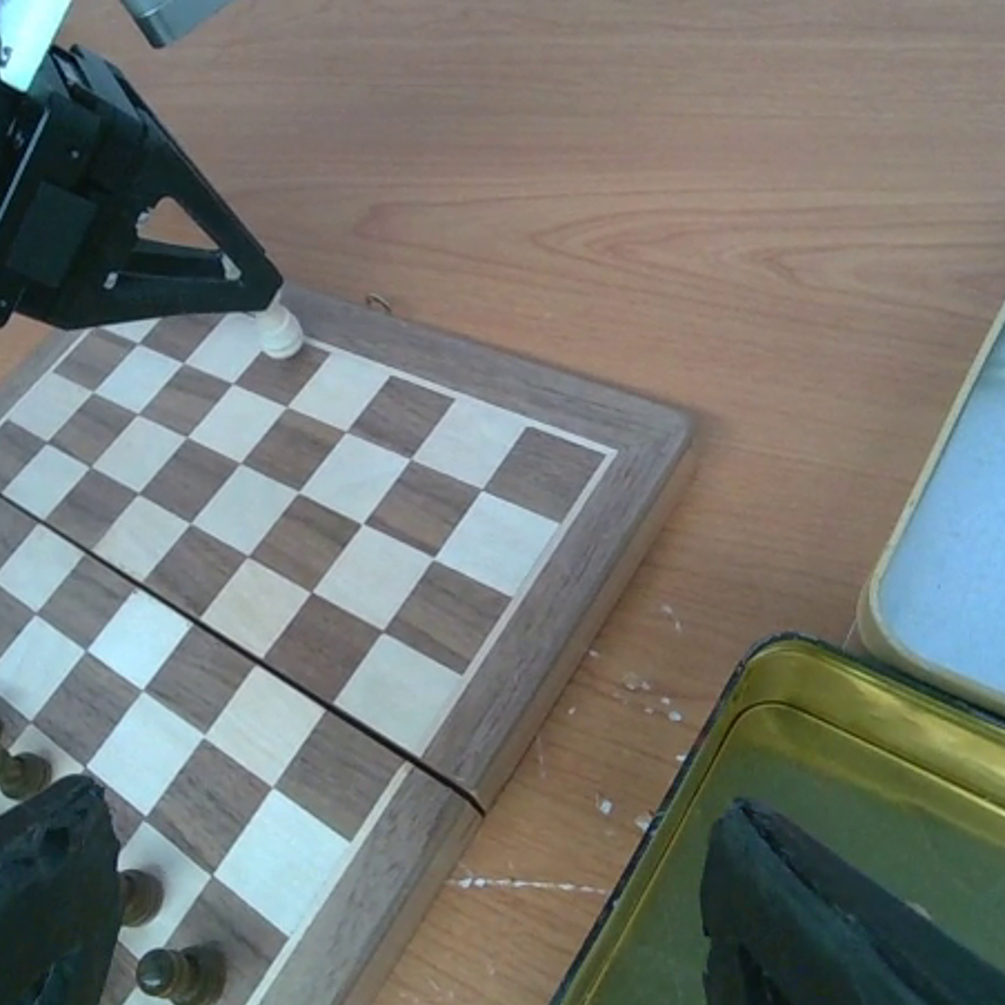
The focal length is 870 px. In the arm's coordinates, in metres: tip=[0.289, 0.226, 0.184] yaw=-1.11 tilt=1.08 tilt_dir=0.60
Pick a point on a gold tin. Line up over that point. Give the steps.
Gold tin: at (988, 823)
Where the gripper would land: (562, 963)
Gap right in the picture ≈ 0.109 m
Gap up in the picture ≈ 0.034 m
Picture right, in the arm's axes = (cos(yaw), sin(yaw)) = (cos(-1.11), sin(-1.11)) = (0.445, -0.896)
Picture up, in the arm's axes = (-sin(yaw), cos(yaw)) = (0.896, 0.445)
Move = gap right × picture right + gap up × picture up = 0.109 × (0.445, -0.896) + 0.034 × (0.896, 0.445) = (0.079, -0.083) m
Goal = tip + move = (0.289, 0.226) + (0.079, -0.083) = (0.368, 0.143) m
Distance to move = √(0.079² + (-0.083)²) = 0.115 m
Lined up already (within 0.02 m)? 0.115 ≥ 0.02, so no
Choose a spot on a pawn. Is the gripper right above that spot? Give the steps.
Pawn: at (187, 977)
Where the gripper would land: (562, 963)
Gap right in the picture ≈ -0.097 m
Gap up in the picture ≈ 0.000 m
Picture right, in the arm's axes = (cos(yaw), sin(yaw)) = (cos(-1.11), sin(-1.11)) = (0.445, -0.896)
Picture up, in the arm's axes = (-sin(yaw), cos(yaw)) = (0.896, 0.445)
Move = gap right × picture right + gap up × picture up = -0.097 × (0.445, -0.896) + 0.000 × (0.896, 0.445) = (-0.043, 0.087) m
Goal = tip + move = (0.289, 0.226) + (-0.043, 0.087) = (0.246, 0.313) m
Distance to move = √((-0.043)² + 0.087²) = 0.097 m
Lined up (within 0.02 m)? 0.097 ≥ 0.02, so no
